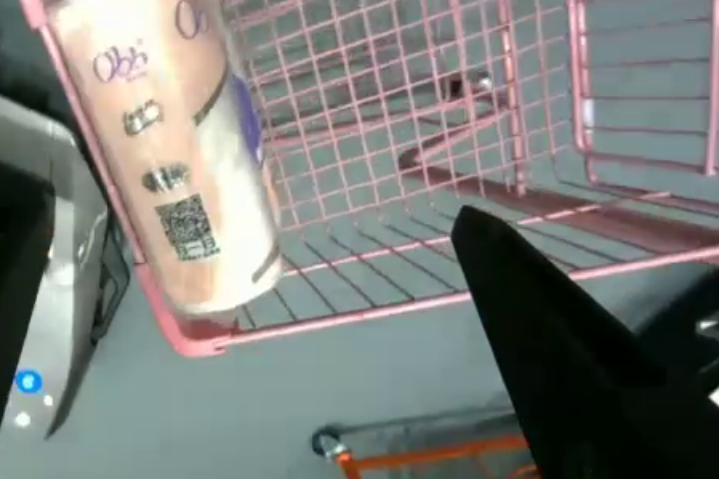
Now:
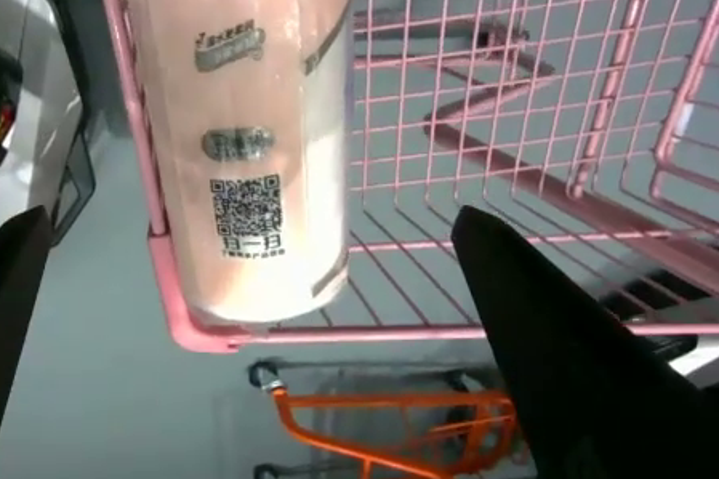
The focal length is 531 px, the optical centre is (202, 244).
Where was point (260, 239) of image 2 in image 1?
[199, 243]
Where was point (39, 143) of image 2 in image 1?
[75, 244]
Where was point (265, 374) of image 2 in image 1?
[327, 440]
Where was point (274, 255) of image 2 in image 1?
[213, 254]
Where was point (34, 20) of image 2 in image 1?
[59, 147]
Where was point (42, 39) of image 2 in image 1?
[67, 160]
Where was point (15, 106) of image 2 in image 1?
[52, 219]
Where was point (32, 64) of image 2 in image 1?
[61, 182]
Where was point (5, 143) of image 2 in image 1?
[49, 252]
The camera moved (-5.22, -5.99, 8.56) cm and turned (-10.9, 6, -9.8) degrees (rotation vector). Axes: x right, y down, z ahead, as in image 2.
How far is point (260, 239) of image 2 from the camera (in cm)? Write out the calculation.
In image 1: (199, 243)
Lens distortion: small
With the camera's turn undone = (199, 243) rotated by (10.9, -6, 9.8) degrees = (152, 135)
Parallax in x = 152 - 260 = -108 px
Pixels from centre = 152 - 202 = -50 px
Depth = (focal length * move right - pixels from centre * move ahead) / parallax = (531 * (-5.22) - (-50) * 8.56) / (-108) = (-2771.82 - (-428)) / (-108) = -2343.82 / (-108) = 21.7 cm
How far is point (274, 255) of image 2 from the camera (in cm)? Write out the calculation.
In image 1: (213, 254)
Lens distortion: small
With the camera's turn undone = (213, 254) rotated by (10.9, -6, 9.8) degrees = (164, 149)
Parallax in x = 164 - 274 = -110 px
Pixels from centre = 164 - 202 = -38 px
Depth = (focal length * move right - pixels from centre * move ahead) / parallax = (531 * (-5.22) - (-38) * 8.56) / (-110) = (-2771.82 - (-325.28)) / (-110) = -2446.54 / (-110) = 22.2 cm
